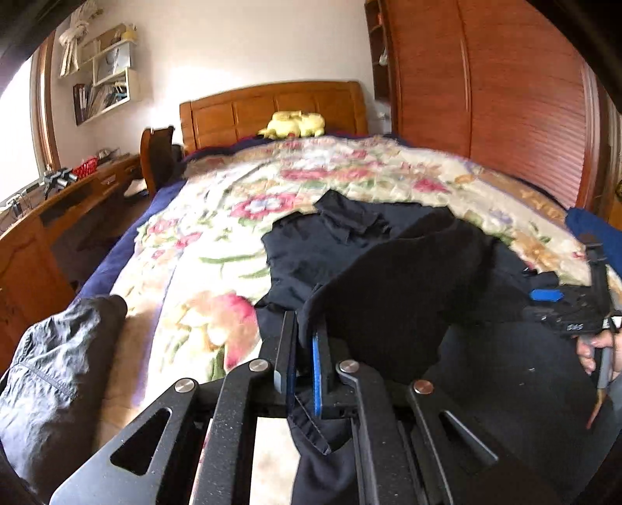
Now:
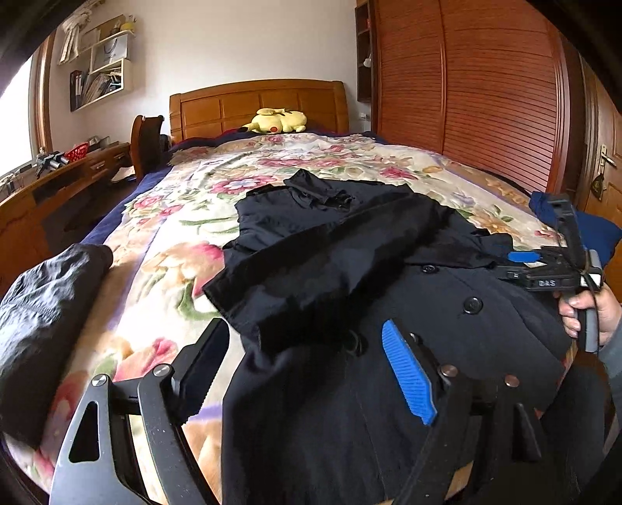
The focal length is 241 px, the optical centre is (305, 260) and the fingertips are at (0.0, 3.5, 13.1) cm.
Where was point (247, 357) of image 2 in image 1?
[305, 464]
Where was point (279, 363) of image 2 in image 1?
[344, 478]
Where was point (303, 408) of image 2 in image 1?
out of view
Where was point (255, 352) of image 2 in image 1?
[313, 460]
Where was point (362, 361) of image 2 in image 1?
[415, 442]
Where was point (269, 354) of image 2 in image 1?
[331, 463]
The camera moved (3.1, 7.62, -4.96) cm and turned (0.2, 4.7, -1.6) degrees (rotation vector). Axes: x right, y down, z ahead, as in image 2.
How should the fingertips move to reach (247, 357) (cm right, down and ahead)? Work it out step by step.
Match in image 1: (305, 464)
Lens distortion: too large to triangulate
Depth by eye: about 18.0 cm
Right of the camera: about -4.6 cm
Down from the camera: about 7.8 cm
Offset = (right, down, depth) - fingertips = (-4.6, 7.8, 18.0) - (0.0, 3.5, 13.1) = (-4.6, 4.3, 4.9) cm
If I closed now, would that point be between the fingertips? no
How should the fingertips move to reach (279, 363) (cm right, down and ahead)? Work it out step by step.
Match in image 1: (344, 478)
Lens distortion: too large to triangulate
Depth by eye: about 17.1 cm
Right of the camera: about -2.0 cm
Down from the camera: about 7.8 cm
Offset = (right, down, depth) - fingertips = (-2.0, 7.8, 17.1) - (0.0, 3.5, 13.1) = (-2.0, 4.3, 4.0) cm
If I closed now, would that point be between the fingertips? no
